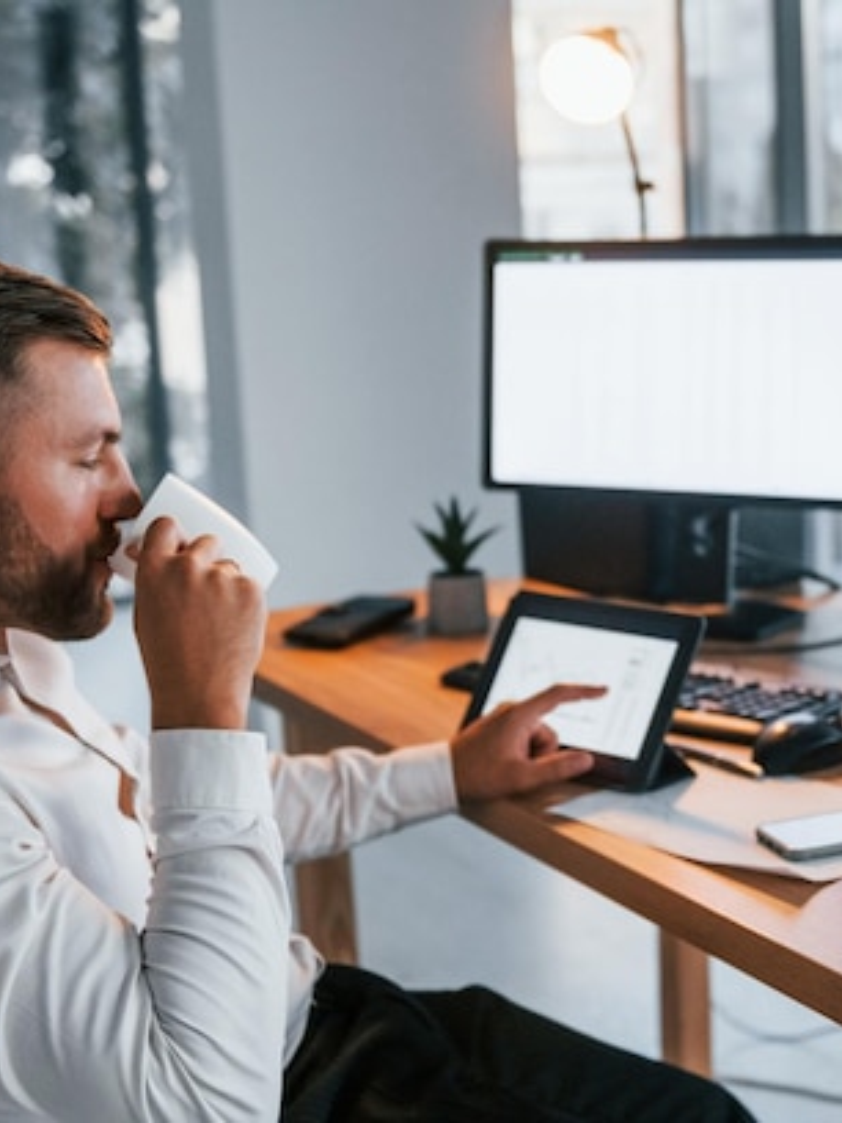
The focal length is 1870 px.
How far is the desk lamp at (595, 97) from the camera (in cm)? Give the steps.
Edge pixels: (575, 32), (645, 238)
Actual span across the line of sight ≈ 29.7 cm
Span in pixels = √((645 − 575)² + (238 − 32)²) = 218 px
Distance = focal length × actual span / span in pixels = 1870 × 29.7 / 218 = 254.8 cm
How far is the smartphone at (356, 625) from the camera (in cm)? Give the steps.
Edge pixels: (288, 644), (411, 598)
Actual span across the line of sight ≈ 16.3 cm
Span in pixels = √((411 − 288)² + (644 − 598)²) = 131 px
Distance = focal length × actual span / span in pixels = 1870 × 16.3 / 131 = 232.7 cm
